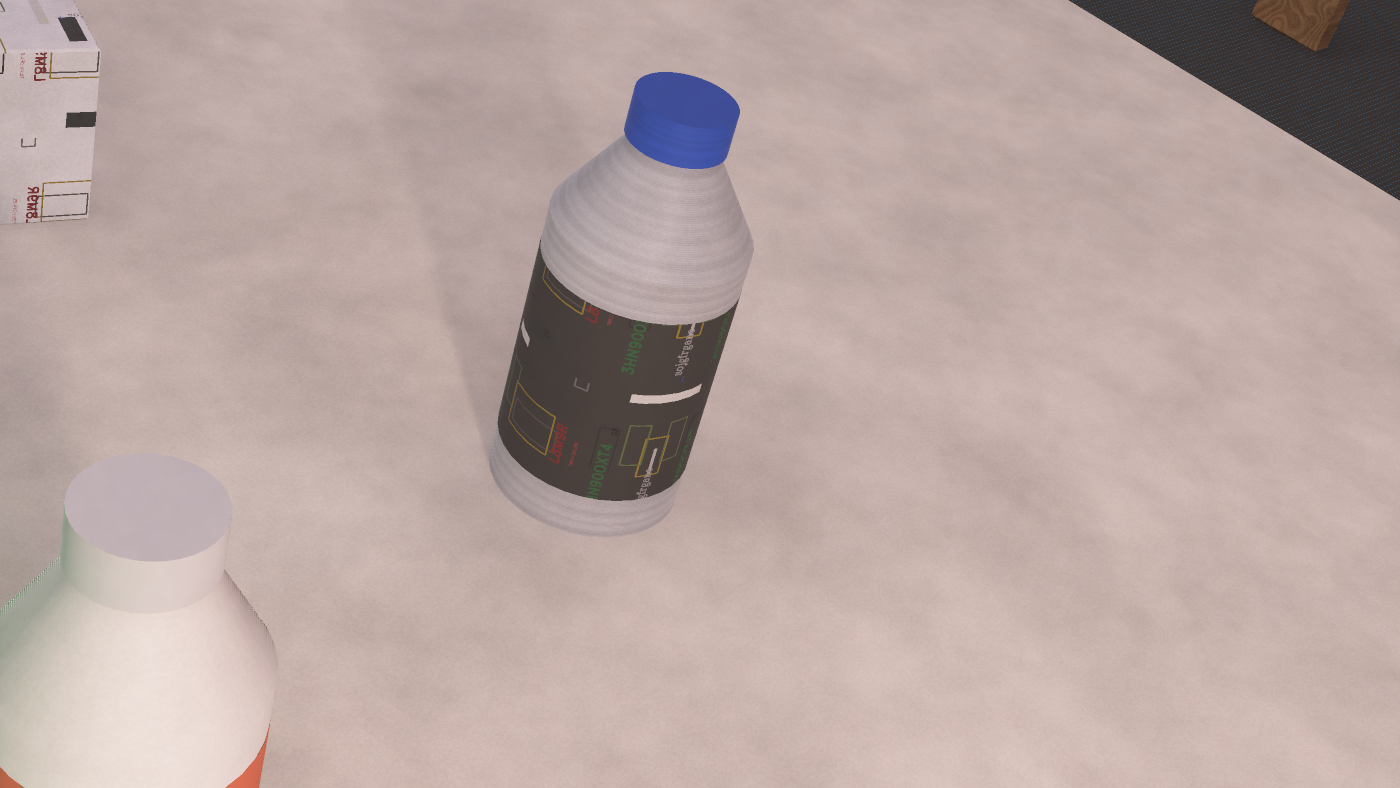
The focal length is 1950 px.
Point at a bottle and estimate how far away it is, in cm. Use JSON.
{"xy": [626, 318], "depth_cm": 54.6}
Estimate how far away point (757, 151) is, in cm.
81.4
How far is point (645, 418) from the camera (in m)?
0.568
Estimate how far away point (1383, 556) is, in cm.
69.2
